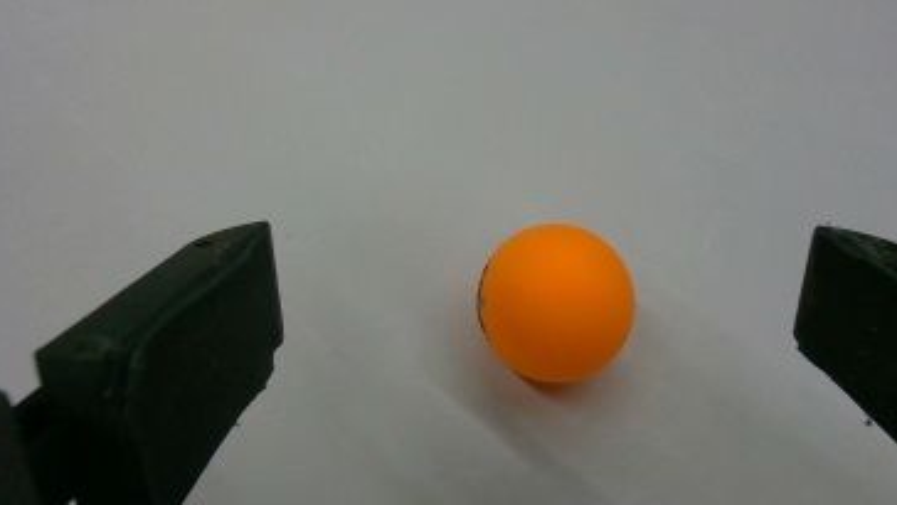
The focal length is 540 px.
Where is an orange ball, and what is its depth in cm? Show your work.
Position in the image: (555, 289)
Opposite edges: (479, 303), (634, 303)
Apparent size = 634 − 479 = 155 px
Physical size ≈ 3.8 cm
Distance = focal length × physical size / apparent size = 540 × 3.8 / 155 = 13.2 cm
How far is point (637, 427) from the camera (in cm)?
14.1
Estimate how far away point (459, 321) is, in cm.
15.5
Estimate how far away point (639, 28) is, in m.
0.26
